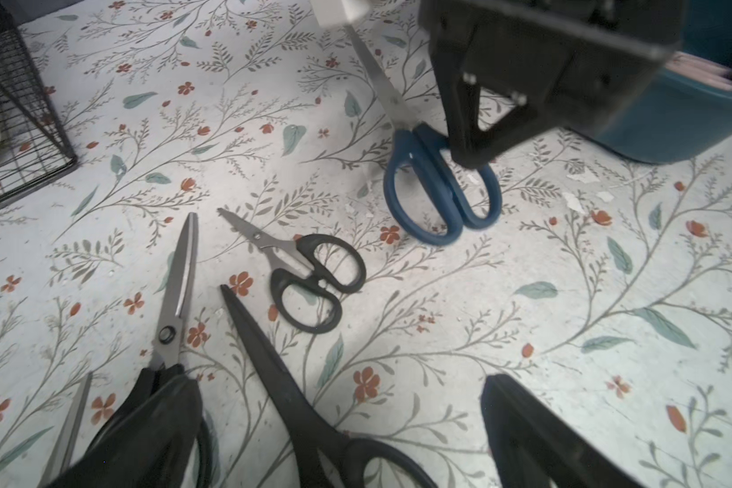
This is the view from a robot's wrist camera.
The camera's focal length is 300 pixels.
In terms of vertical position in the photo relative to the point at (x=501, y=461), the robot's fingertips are further up.
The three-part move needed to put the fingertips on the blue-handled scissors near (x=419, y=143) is 4.6 centimetres to the right, 4.8 centimetres up and 10.6 centimetres forward.
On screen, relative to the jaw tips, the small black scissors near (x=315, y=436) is lower.
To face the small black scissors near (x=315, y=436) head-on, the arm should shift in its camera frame down.
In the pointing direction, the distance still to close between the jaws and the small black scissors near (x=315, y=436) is 2.5 centimetres.
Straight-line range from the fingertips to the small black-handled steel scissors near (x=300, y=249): 11.1 centimetres.
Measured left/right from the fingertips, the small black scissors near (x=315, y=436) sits 1.1 centimetres to the left.
